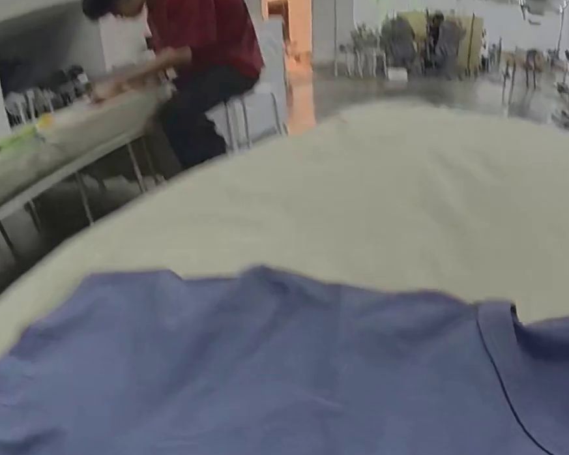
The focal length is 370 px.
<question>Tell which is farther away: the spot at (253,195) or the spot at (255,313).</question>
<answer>The spot at (253,195)</answer>
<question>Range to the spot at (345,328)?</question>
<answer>20 centimeters</answer>
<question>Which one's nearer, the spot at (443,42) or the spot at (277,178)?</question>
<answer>The spot at (277,178)</answer>
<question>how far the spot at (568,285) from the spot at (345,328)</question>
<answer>18 centimeters</answer>
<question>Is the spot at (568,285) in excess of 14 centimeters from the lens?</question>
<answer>Yes</answer>
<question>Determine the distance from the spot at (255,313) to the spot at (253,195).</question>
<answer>23 centimeters</answer>
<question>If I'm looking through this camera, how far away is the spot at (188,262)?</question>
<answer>31 centimeters</answer>
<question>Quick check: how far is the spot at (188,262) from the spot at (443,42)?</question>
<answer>681 centimeters</answer>
